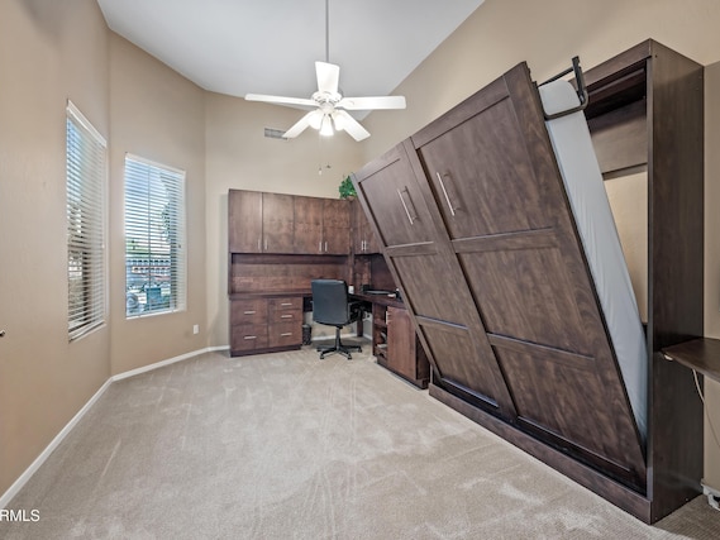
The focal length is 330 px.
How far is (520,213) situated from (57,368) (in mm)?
3034

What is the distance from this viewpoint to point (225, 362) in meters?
3.99

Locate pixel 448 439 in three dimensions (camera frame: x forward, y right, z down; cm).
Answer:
(227, 61, 117)

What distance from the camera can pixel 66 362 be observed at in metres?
2.33

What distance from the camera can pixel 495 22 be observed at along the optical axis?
112 inches

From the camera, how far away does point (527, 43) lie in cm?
256

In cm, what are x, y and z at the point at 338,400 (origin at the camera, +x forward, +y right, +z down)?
(290, -19, 115)

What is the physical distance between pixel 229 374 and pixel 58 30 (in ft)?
10.4

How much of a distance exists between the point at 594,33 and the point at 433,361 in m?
2.57

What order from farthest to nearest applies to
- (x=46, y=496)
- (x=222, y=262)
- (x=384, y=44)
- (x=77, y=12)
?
(x=222, y=262), (x=384, y=44), (x=77, y=12), (x=46, y=496)

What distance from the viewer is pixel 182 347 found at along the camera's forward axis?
4.09 m

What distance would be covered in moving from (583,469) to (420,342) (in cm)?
144

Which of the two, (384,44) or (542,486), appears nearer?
(542,486)

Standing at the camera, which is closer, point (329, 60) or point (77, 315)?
point (77, 315)

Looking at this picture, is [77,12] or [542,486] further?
[77,12]

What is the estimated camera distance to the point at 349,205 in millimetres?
5053

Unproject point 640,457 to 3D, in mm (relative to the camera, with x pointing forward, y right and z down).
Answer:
(1562, 1317, 879)

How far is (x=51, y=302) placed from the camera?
215 cm

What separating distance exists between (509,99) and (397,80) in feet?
11.2

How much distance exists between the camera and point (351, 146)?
17.7 ft

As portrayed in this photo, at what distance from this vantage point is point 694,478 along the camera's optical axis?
1657 mm

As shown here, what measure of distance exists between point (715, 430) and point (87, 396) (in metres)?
4.17

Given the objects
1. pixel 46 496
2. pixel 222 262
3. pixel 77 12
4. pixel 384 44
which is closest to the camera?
pixel 46 496
